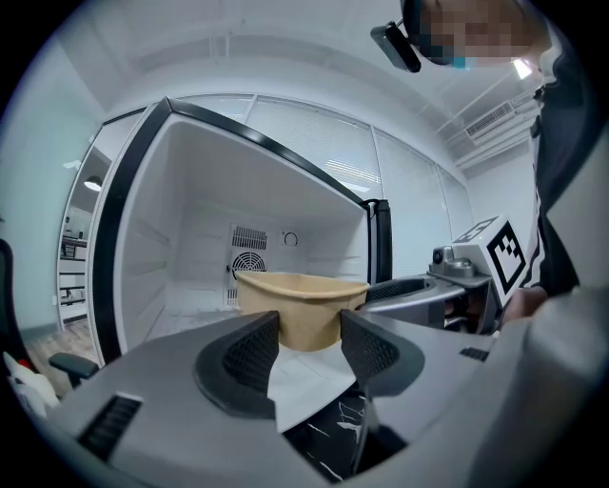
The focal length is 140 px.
measured distance pixel x=388, y=136 to the white fridge at x=190, y=239: 180.6 centimeters.
the white fridge at x=190, y=239 vs pixel x=195, y=159 nearer: Pixel x=195, y=159.
more distant: pixel x=190, y=292 or pixel x=407, y=213: Pixel x=407, y=213.
direct distance pixel x=305, y=329–pixel x=195, y=159: 22.5 centimeters.
pixel x=388, y=136 observed depth: 117.7 centimeters.
